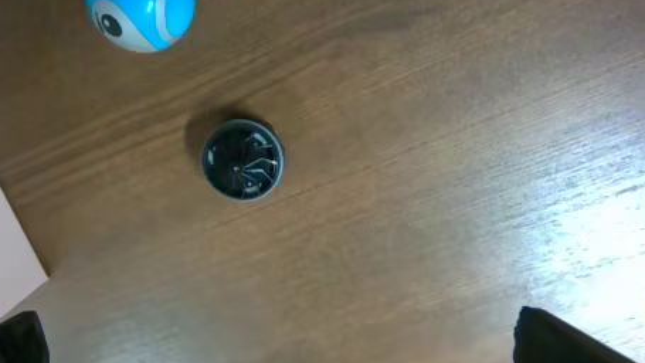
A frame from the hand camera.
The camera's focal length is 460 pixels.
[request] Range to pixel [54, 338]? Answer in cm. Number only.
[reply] 34.9
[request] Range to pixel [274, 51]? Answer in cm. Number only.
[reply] 28.7
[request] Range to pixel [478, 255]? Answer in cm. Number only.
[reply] 32.6
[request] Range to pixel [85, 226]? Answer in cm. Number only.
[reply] 32.2
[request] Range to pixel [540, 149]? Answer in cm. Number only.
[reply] 30.5
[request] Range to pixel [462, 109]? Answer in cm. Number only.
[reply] 29.8
